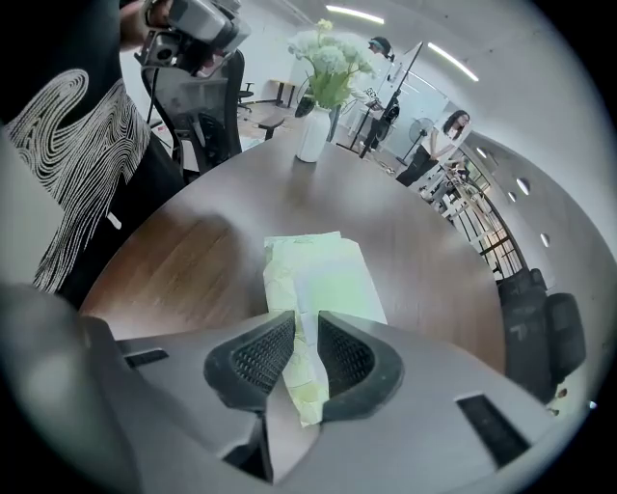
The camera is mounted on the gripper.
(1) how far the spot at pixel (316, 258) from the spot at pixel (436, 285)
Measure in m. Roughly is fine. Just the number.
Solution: 0.30
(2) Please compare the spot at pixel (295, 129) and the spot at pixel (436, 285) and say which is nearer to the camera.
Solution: spot at pixel (436, 285)
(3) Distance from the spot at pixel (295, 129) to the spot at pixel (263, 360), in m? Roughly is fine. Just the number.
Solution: 0.59
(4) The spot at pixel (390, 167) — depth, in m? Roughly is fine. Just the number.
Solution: 2.88
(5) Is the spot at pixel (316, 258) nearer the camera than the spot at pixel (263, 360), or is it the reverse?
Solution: spot at pixel (263, 360)
